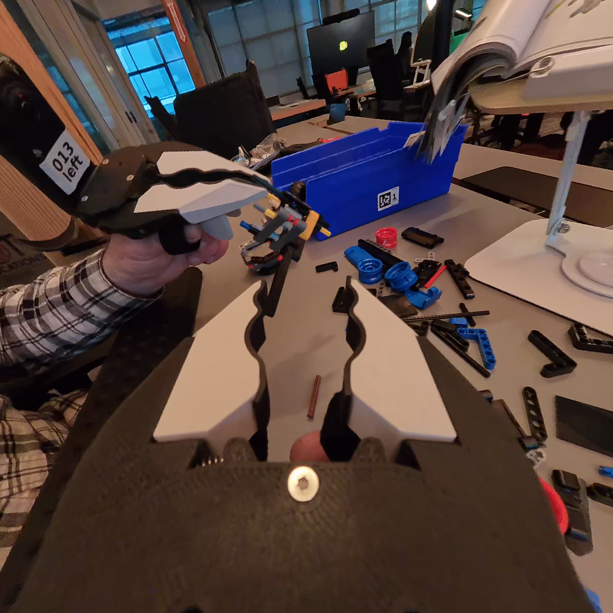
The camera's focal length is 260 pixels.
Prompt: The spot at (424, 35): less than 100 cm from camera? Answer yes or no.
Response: No

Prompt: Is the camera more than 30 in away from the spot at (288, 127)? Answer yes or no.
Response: Yes

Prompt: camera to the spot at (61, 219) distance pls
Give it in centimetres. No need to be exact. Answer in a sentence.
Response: The range from the camera to the spot at (61, 219) is 55 cm.

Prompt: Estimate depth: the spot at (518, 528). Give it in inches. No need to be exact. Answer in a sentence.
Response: From the viewpoint of this photo, the spot at (518, 528) is 2 in away.

